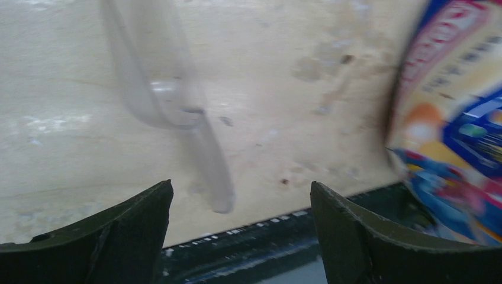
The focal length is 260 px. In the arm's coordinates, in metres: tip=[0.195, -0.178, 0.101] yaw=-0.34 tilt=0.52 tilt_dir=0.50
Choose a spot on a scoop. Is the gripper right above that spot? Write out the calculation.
Scoop: at (171, 101)
Where the gripper would land: (205, 124)
Offset right in the image ~ -0.027 m
Offset up in the image ~ 0.025 m
Image right, in the arm's axes = (cos(yaw), sin(yaw)) = (cos(-0.34), sin(-0.34)) = (0.943, -0.333)
Image up, in the arm's axes = (-sin(yaw), cos(yaw)) = (0.333, 0.943)
Move = offset right * image right + offset up * image up = -0.027 * (0.943, -0.333) + 0.025 * (0.333, 0.943) = (-0.017, 0.033) m
Target = tip + move = (0.195, -0.178) + (-0.017, 0.033) = (0.178, -0.145) m
Distance to move = sqrt((-0.017)**2 + 0.033**2) = 0.037 m
Lined up (within 0.02 m)? 0.037 >= 0.02, so no
